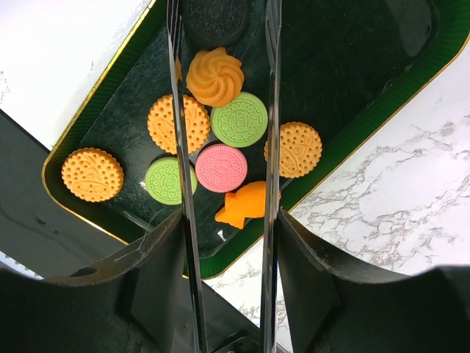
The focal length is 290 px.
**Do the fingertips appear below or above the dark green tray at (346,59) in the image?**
Below.

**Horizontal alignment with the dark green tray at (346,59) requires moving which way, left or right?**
Right.

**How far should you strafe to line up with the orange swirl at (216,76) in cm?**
Left: 1.0 cm.

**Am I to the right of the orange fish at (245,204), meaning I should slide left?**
No.

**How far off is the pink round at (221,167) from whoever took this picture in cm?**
~24.3 cm.

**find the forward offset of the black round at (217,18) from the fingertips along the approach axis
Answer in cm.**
~12.3 cm.

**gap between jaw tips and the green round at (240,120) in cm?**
~10.1 cm.

